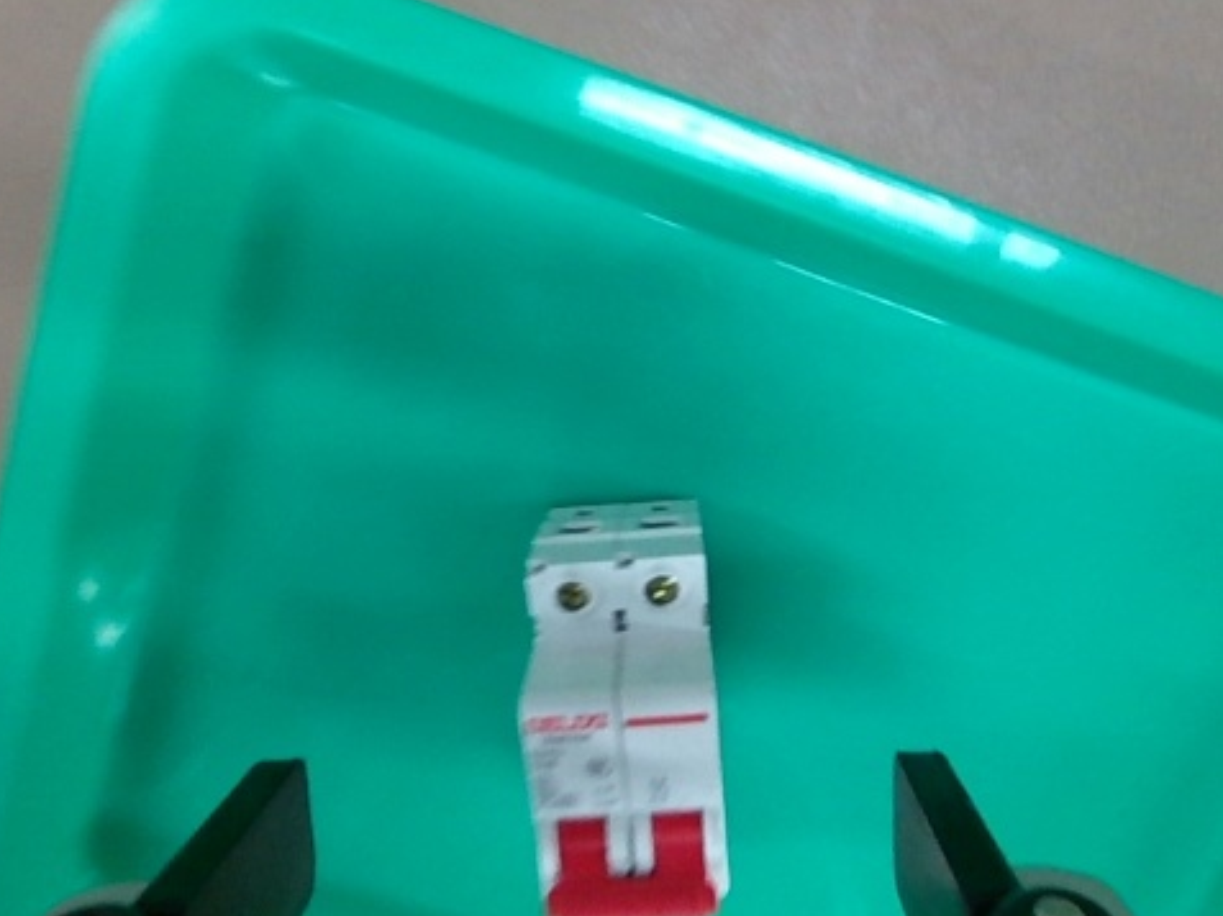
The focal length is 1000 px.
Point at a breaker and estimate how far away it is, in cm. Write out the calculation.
Location: (624, 701)
Opposite edges: (522, 723), (717, 709)
Apparent size = √((717 − 522)² + (723 − 709)²) = 196 px
True size ≈ 3.6 cm
Distance from the camera = focal length × true size ÷ apparent size = 1000 × 3.6 ÷ 196 = 18.4 cm
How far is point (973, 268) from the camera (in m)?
0.201
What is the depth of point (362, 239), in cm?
22.3
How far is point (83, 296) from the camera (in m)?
0.199
